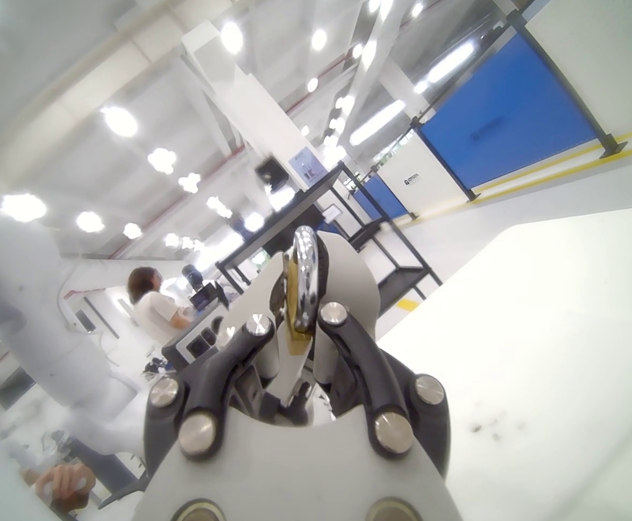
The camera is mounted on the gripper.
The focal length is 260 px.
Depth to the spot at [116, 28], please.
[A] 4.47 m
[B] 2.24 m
B
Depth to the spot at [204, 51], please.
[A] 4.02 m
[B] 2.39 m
B
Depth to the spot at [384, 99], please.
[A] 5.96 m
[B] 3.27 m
A
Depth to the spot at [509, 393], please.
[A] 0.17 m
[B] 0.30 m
B
